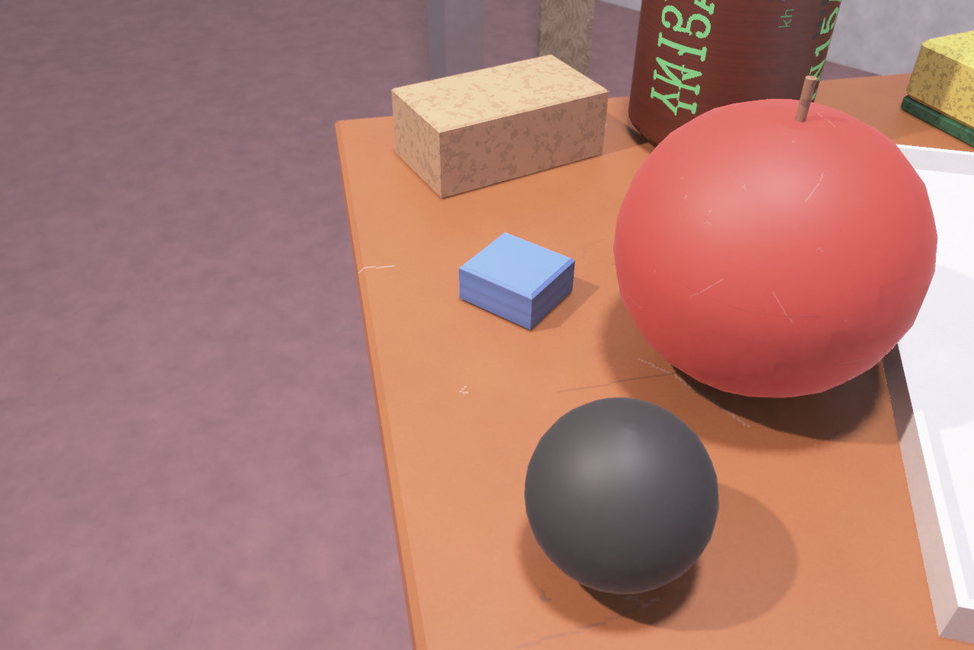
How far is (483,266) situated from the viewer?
0.819ft

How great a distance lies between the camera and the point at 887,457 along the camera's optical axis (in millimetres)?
211

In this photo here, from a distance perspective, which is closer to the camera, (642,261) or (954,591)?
(954,591)

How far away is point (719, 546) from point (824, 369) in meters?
0.047

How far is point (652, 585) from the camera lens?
16.5 centimetres

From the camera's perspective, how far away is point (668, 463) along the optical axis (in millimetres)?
159

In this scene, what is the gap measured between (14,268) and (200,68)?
1121 millimetres

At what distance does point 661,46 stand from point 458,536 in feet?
0.659

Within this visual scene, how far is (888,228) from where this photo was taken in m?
0.182

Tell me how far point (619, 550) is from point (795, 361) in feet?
0.215

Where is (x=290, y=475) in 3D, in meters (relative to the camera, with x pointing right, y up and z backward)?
(-0.330, -0.252, -1.418)

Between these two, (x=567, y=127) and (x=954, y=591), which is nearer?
(x=954, y=591)

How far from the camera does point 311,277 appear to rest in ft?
6.077

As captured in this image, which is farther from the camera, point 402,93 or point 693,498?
point 402,93

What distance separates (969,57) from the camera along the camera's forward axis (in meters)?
0.333

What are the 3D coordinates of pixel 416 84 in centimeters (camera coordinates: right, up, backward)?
(-2.6, 9.0, -31.6)

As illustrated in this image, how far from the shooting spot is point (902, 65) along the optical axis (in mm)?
2678
